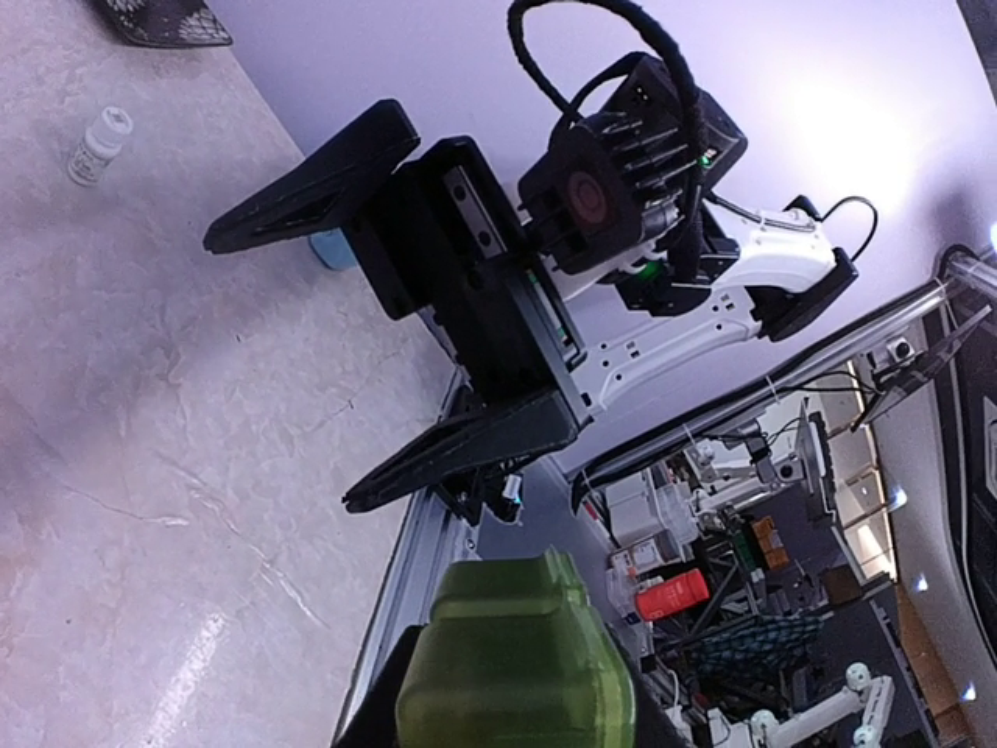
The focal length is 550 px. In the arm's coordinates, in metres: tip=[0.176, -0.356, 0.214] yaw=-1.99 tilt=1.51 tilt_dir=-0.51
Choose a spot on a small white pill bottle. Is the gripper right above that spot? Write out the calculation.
Small white pill bottle: pixel (98, 144)
Where the gripper would land: (103, 730)
Offset right in the picture ≈ -0.207 m
Offset up in the picture ≈ 0.250 m
Picture right, in the arm's axes = (cos(yaw), sin(yaw)) = (cos(-1.99), sin(-1.99)) = (-0.407, -0.913)
Picture up, in the arm's axes = (-sin(yaw), cos(yaw)) = (0.913, -0.407)
Move = offset right * picture right + offset up * picture up = -0.207 * (-0.407, -0.913) + 0.250 * (0.913, -0.407) = (0.312, 0.087) m
New position = tip + move = (0.176, -0.356) + (0.312, 0.087) = (0.488, -0.269) m
Distance to move = sqrt(0.312^2 + 0.087^2) = 0.324 m
Lined up (within 0.02 m)? 0.324 >= 0.02, so no
